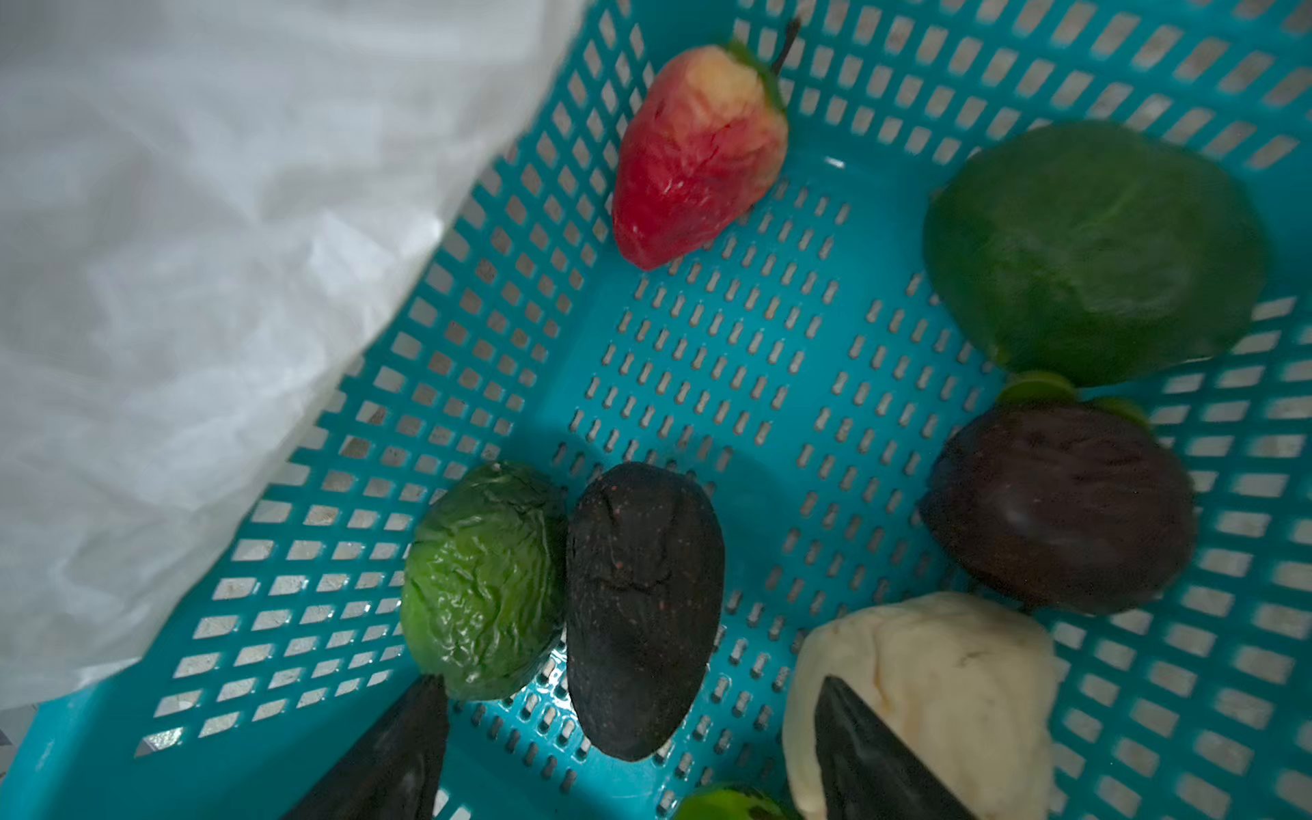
Q1. Who is nearer to the camera, the teal basket at x=776, y=365 or the dark purple fruit at x=644, y=556?
A1. dark purple fruit

Q2. Do you know how wide the red-pink fruit at x=704, y=146 is? Answer in cm. Digits only.
A2. 5.2

Q3. I'd like the distance from the camera to the red-pink fruit at x=704, y=146. Answer in cm. Digits only.
A3. 14.9

Q4. Grasp planning: width of the dark purple fruit at x=644, y=556? Answer in cm. Digits only.
A4. 4.7

